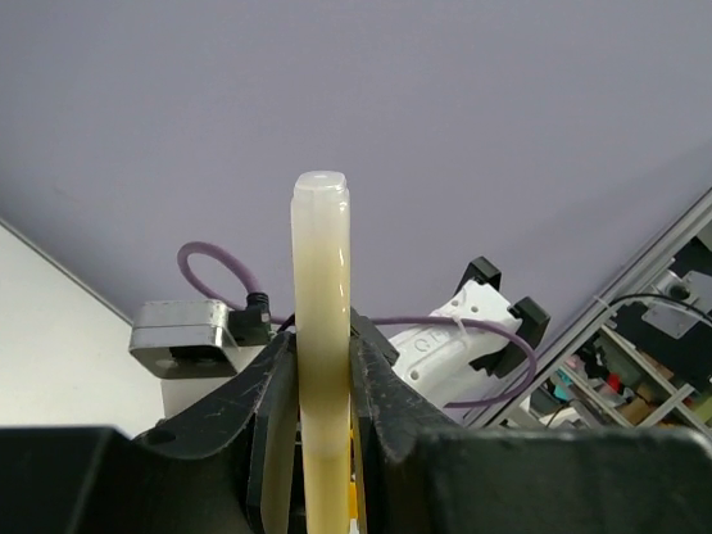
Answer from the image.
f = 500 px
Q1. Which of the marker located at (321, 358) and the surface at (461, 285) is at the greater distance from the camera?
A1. the surface at (461, 285)

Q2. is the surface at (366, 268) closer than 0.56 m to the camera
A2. nope

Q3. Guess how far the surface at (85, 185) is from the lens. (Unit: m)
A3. 0.772 m

